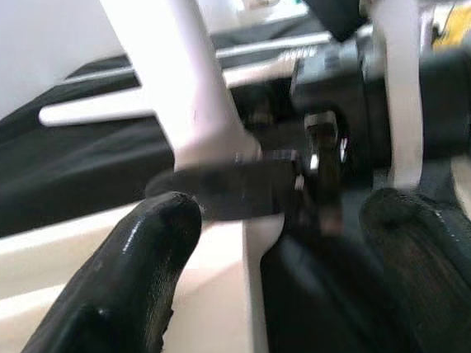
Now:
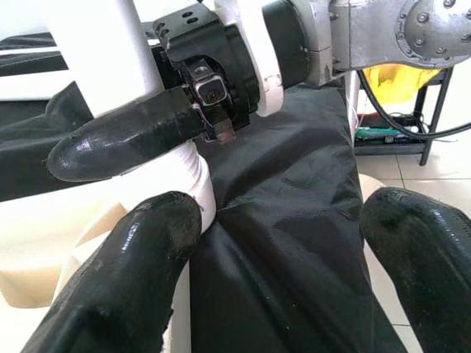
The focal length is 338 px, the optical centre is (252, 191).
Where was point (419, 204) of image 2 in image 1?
on the gripper
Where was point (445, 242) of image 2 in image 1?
on the gripper
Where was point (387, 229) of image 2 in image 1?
on the gripper
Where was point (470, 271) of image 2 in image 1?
on the gripper
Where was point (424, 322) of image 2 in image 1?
on the gripper
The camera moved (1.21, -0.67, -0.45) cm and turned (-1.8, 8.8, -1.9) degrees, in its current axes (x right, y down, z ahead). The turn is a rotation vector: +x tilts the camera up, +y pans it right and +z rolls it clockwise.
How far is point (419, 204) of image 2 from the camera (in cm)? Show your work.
Same point in image 1: it moves with the camera, so can't triangulate
Estimated depth ≈ 7.6 cm
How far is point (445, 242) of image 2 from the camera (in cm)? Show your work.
Same point in image 1: it moves with the camera, so can't triangulate
Estimated depth ≈ 6.7 cm
